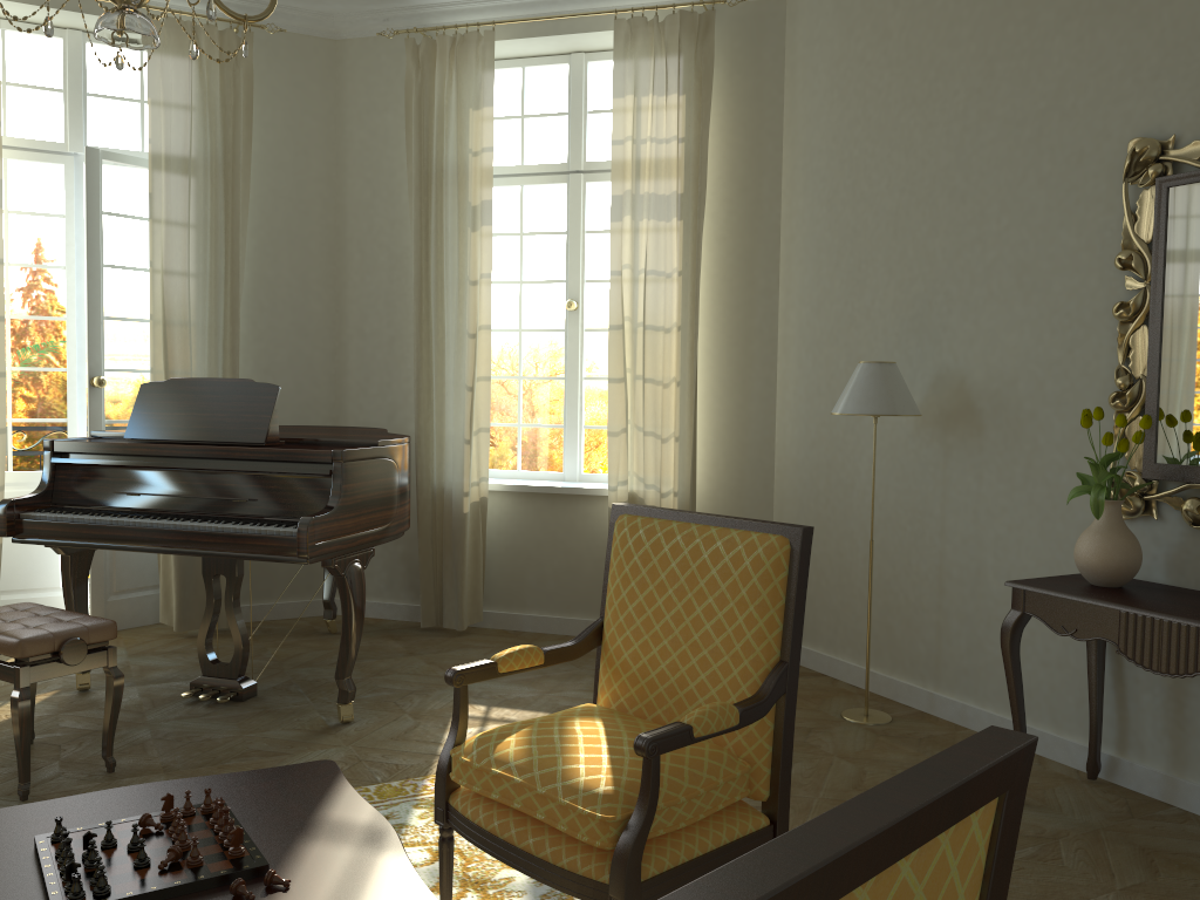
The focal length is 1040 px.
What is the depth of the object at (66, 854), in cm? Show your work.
Opposite edges: (68, 836), (63, 877)
Actual span ≈ 7.6 cm
Span in the image = √((68 − 63)² + (877 − 836)²) = 41 px
Depth = focal length × actual span ÷ span in the image = 1040 × 7.6 ÷ 41 = 192.8 cm
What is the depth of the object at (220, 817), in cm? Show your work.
Opposite edges: (222, 798), (216, 834)
Actual span ≈ 7.3 cm
Span in the image = √((222 − 216)² + (834 − 798)²) = 36 px
Depth = focal length × actual span ÷ span in the image = 1040 × 7.3 ÷ 36 = 210.9 cm
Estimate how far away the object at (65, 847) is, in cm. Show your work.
Opposite edges: (67, 830), (58, 868)
Actual span ≈ 7.1 cm
Span in the image = √((67 − 58)² + (868 − 830)²) = 39 px
Depth = focal length × actual span ÷ span in the image = 1040 × 7.1 ÷ 39 = 189.3 cm
